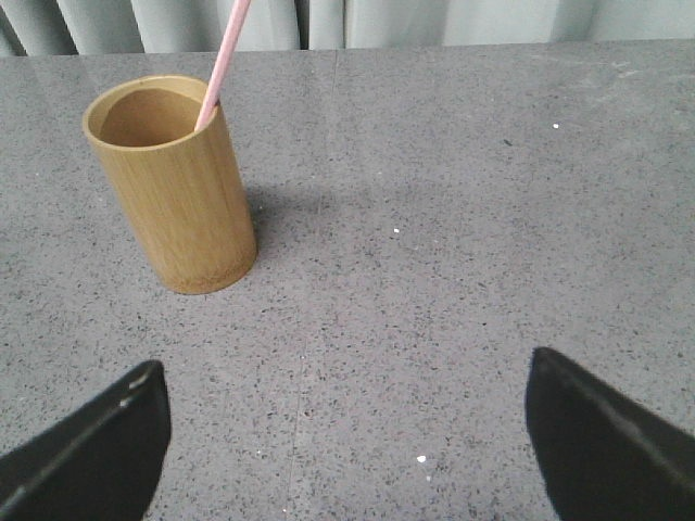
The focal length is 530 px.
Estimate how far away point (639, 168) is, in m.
0.458
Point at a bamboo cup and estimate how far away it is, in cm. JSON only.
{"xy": [172, 174], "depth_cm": 30.2}
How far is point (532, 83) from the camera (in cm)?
55.9
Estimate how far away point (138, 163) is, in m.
0.295
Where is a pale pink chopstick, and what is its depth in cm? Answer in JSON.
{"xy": [235, 22], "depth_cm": 27.9}
